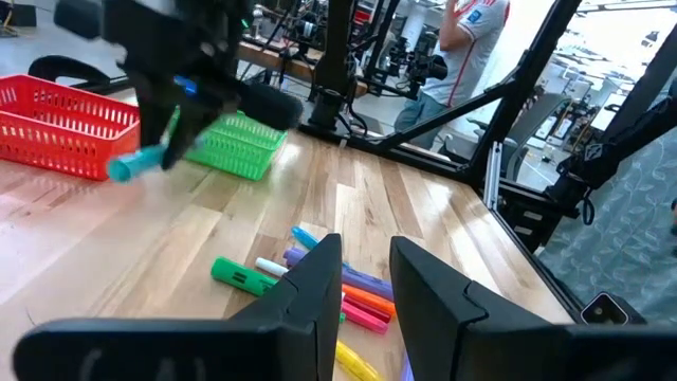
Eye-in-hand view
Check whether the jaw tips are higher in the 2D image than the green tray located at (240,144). No.
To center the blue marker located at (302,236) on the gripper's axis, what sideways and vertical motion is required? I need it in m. It's 0.055 m to the left and 0.122 m down in the gripper's frame.
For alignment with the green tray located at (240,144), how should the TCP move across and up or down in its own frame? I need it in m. To center the green tray located at (240,144) on the tool axis, the gripper moves 0.145 m to the left and 0.038 m down.
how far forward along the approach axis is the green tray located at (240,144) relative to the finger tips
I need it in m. Roughly 0.354 m ahead of the tips.
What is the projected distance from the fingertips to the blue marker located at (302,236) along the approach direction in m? About 0.252 m along the axis.
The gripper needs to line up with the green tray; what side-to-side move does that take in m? About 0.145 m to the left, I think.
